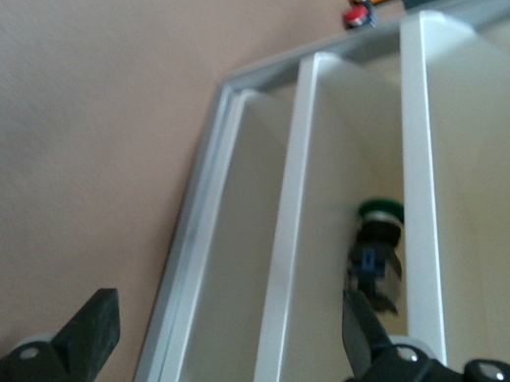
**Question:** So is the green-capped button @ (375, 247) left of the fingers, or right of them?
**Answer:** Right

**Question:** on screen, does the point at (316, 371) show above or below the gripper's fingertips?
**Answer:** Below

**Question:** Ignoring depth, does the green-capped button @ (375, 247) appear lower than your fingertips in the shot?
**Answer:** No

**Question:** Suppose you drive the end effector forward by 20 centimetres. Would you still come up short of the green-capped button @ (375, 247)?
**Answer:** No

